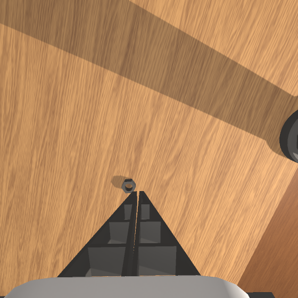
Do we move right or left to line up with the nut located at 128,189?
left
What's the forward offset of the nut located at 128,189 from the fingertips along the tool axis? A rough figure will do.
around 11cm
